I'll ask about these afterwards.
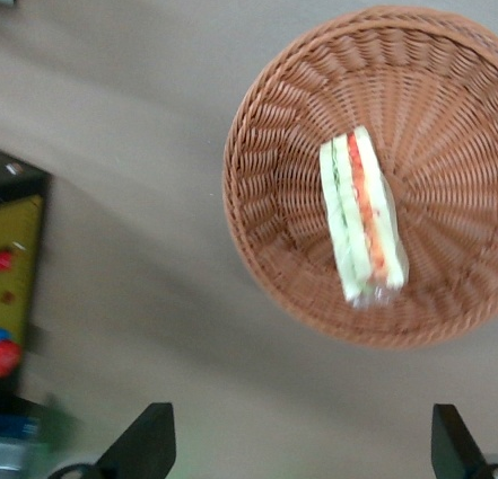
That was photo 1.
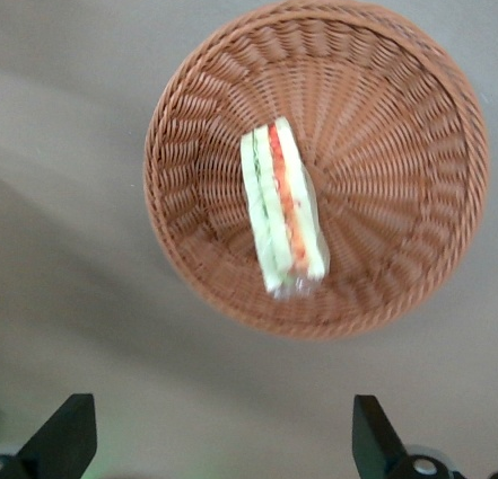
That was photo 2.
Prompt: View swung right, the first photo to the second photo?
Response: yes

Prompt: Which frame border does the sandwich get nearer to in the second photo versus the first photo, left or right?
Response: left

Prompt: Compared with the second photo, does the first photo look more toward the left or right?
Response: left

